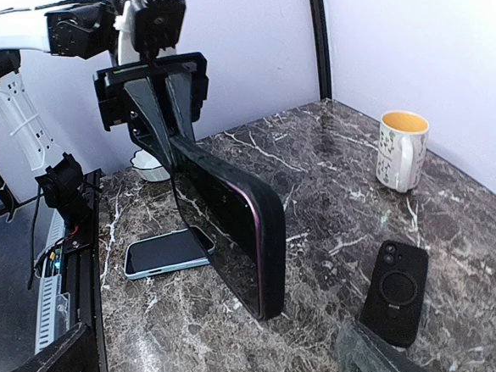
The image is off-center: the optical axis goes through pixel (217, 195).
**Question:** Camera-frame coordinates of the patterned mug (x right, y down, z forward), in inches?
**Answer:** 11.5, -2.7, 15.7

